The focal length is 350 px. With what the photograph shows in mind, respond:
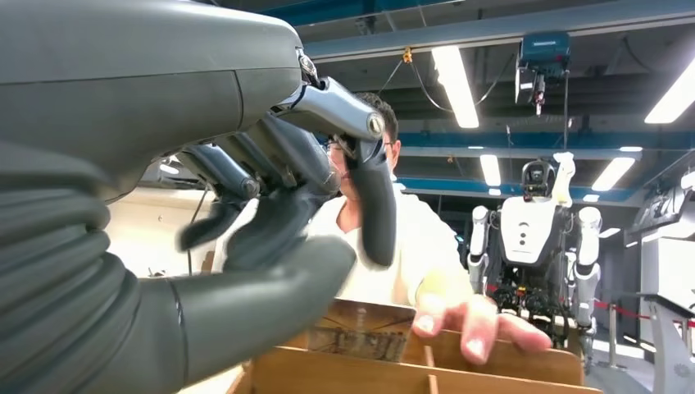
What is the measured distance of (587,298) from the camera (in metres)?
1.571

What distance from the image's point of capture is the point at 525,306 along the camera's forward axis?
1763mm
